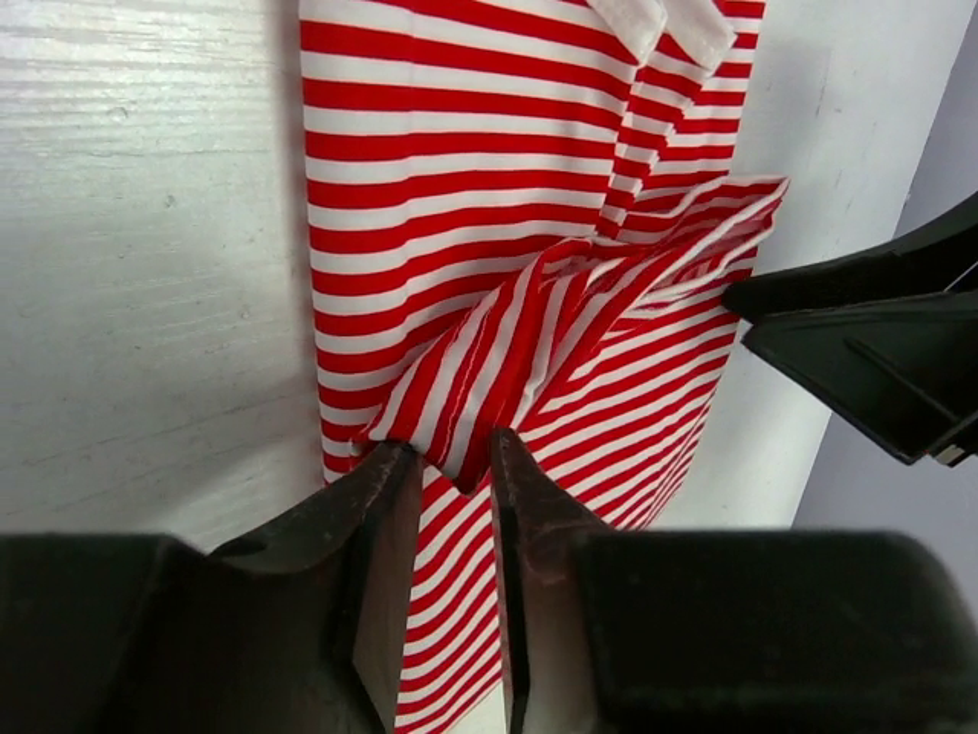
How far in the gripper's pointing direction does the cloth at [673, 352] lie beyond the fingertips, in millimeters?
84
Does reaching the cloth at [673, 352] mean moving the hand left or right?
right
